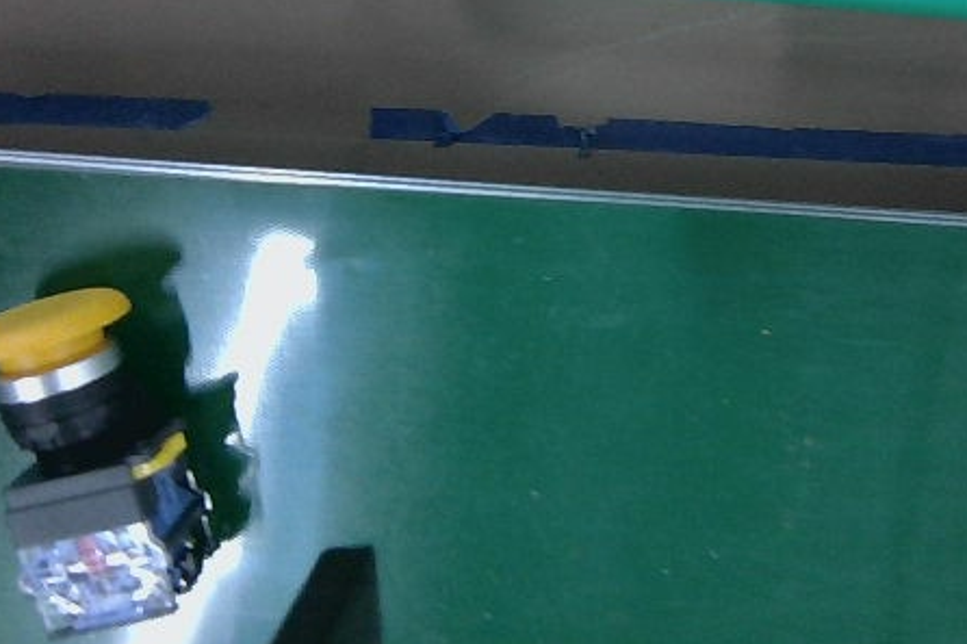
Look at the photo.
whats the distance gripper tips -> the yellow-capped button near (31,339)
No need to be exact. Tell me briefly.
It's 0.17 meters.

